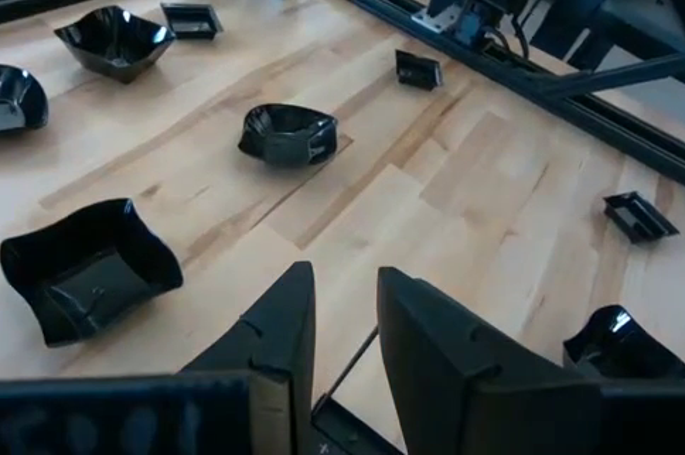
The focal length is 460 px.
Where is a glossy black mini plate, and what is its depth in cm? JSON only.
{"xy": [87, 266], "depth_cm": 32.1}
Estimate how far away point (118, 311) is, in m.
0.294
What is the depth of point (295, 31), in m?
0.607
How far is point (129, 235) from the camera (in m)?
0.322
